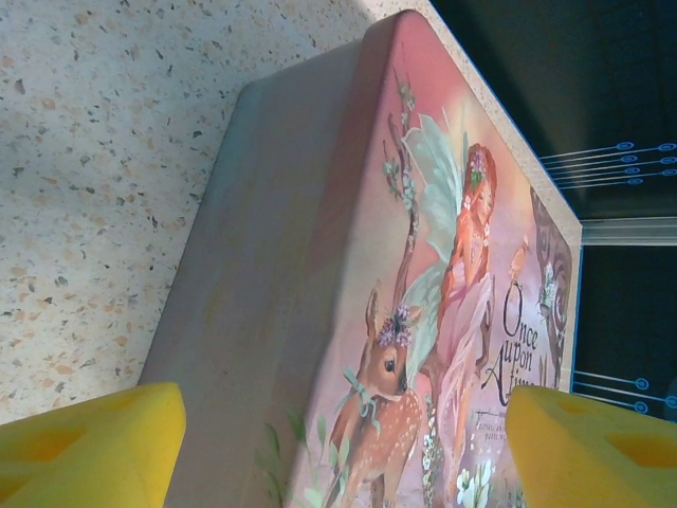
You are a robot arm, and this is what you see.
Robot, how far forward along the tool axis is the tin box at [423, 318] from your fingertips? 4.6 cm
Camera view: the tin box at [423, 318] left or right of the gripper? Right
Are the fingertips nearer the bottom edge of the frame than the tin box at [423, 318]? Yes
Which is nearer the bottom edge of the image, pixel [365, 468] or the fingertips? Pixel [365, 468]
